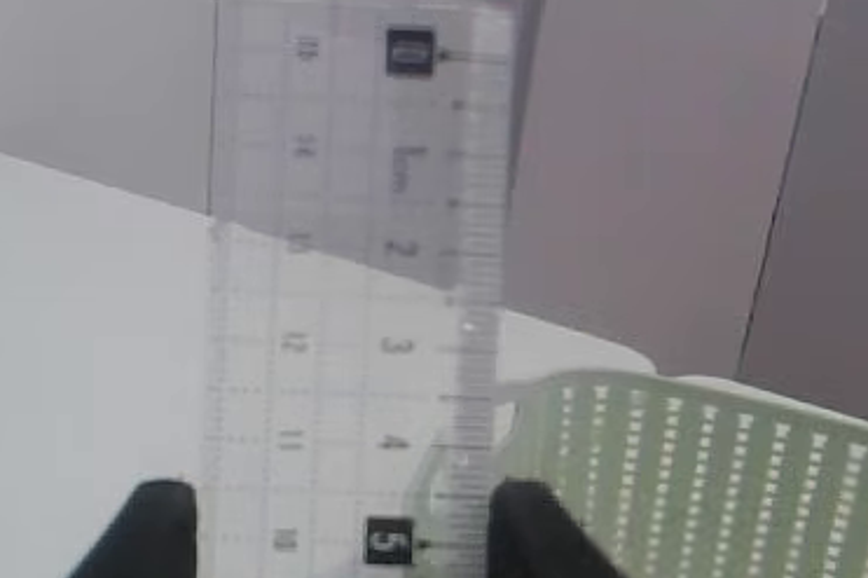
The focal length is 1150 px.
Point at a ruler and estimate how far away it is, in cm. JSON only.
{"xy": [361, 115], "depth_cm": 11.5}
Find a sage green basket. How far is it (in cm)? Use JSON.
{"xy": [789, 530], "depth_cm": 37.8}
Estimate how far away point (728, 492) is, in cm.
38.5
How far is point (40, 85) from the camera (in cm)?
98.5
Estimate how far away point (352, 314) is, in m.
0.116
